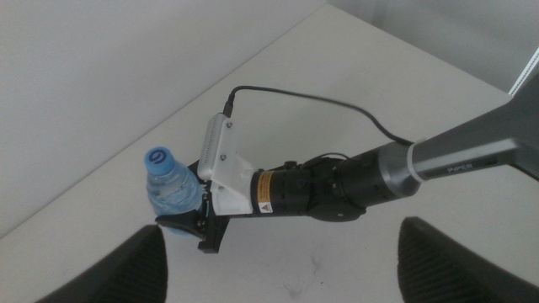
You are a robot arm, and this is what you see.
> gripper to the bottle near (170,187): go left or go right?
left
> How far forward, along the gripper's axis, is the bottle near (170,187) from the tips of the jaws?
29.9 cm
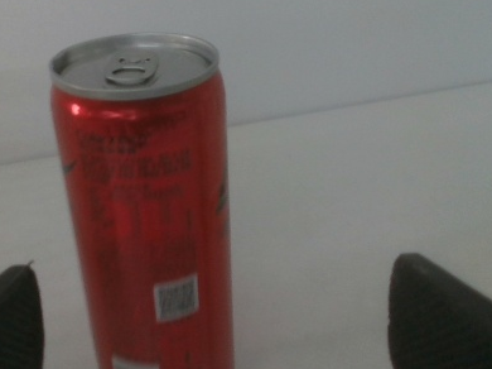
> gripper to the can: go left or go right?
left
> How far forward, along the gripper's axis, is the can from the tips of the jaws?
4.2 cm
